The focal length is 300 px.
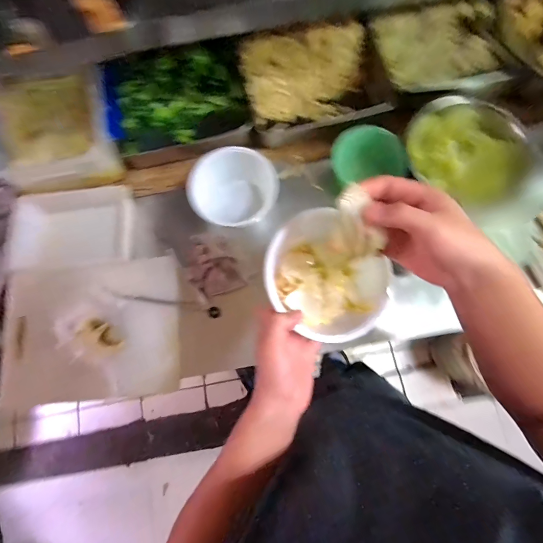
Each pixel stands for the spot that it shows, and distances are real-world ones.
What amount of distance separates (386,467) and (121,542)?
1.529 metres

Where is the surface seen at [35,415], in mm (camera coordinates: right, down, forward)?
(-1193, 729, 1530)

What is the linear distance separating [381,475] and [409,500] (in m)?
0.032

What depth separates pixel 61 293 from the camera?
69.9cm

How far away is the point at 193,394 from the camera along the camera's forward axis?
1.477 meters

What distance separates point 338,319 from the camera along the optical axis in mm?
416

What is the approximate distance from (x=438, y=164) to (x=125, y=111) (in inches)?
27.33

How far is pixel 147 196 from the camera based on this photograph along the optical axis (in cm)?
72.2

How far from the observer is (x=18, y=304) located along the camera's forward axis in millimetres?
630

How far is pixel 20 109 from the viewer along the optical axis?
25.06 inches

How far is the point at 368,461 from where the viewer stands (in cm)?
33.8

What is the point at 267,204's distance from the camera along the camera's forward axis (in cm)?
63.6

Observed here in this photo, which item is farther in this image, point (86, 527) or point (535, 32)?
point (86, 527)

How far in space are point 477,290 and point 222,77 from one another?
0.675m

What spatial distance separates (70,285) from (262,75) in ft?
2.147

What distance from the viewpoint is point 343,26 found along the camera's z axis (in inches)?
26.20

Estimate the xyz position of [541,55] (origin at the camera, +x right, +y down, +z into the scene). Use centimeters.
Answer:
(57.7, -46.2, 64.7)

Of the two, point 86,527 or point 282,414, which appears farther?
point 86,527

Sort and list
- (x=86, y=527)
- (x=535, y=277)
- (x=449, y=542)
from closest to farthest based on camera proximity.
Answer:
(x=449, y=542) → (x=535, y=277) → (x=86, y=527)

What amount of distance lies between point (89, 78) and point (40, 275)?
43.1cm

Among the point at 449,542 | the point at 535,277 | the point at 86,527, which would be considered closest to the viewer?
the point at 449,542

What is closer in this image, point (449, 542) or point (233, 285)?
point (449, 542)

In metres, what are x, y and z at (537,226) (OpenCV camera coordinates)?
(0.569, -0.096, 0.647)
